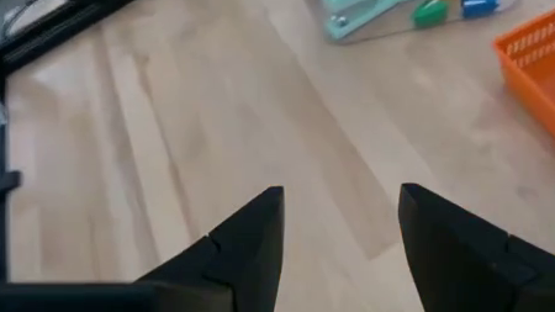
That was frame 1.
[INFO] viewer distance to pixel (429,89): 41 cm
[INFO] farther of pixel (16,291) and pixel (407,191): Pixel (407,191)
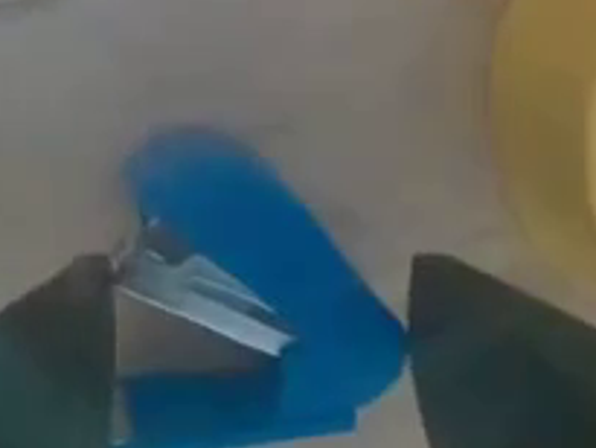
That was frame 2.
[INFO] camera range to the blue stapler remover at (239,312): 11 cm
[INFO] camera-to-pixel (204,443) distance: 11 cm
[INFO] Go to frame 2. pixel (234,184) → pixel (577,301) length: 5 cm
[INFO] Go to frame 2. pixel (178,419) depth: 11 cm
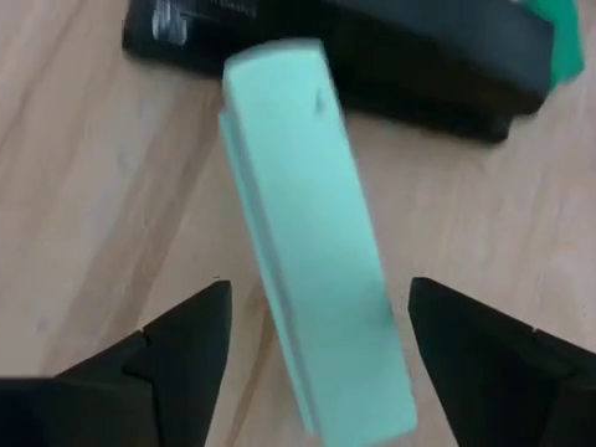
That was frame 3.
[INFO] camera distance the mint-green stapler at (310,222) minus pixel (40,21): -5 cm
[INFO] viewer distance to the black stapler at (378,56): 13 cm
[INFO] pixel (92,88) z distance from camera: 15 cm
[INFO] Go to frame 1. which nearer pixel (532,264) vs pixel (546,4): Pixel (532,264)
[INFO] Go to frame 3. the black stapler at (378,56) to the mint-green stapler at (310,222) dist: 6 cm
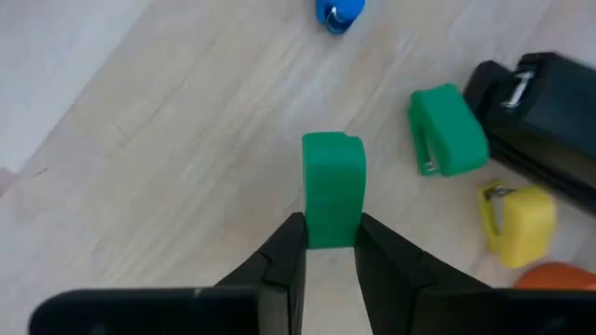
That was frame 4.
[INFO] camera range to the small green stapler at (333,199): 9 cm
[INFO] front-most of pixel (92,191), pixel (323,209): Pixel (323,209)
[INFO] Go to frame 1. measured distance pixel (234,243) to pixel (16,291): 4 cm
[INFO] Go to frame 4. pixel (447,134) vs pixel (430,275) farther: Pixel (447,134)
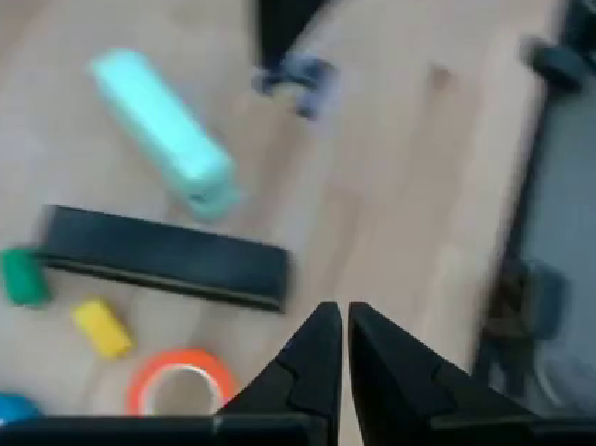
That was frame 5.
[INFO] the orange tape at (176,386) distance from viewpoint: 28 cm
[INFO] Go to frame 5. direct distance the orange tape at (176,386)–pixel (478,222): 25 cm
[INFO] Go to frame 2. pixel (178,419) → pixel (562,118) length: 6 cm
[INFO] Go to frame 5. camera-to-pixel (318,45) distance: 36 cm
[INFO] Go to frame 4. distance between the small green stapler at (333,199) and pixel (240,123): 6 cm
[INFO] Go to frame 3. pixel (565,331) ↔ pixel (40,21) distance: 24 cm
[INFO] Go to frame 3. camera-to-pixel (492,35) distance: 13 cm
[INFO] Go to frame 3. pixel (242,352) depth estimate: 14 cm
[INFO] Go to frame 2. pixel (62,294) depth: 9 cm
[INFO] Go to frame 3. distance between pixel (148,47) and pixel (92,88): 3 cm
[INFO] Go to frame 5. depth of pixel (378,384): 8 cm
